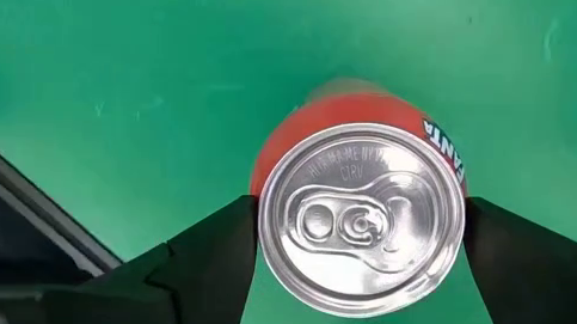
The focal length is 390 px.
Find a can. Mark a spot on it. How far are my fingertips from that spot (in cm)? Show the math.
Where the fingertips would meet: pixel (364, 213), depth: about 10.9 cm
Can: pixel (360, 185), depth: about 9.8 cm
Ahead = object depth - fingertip depth = 9.8 - 10.9 = -1.1 cm
Right of the fingertips: about -0.2 cm
Down from the fingertips: about -0.9 cm
Total distance = sqrt(ahead^2 + right^2 + down^2) = sqrt((-1.1)^2 + (-0.2)^2 + (-0.9)^2) = 1.4 cm
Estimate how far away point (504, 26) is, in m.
0.201
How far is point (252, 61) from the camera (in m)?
0.201
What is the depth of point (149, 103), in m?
0.204
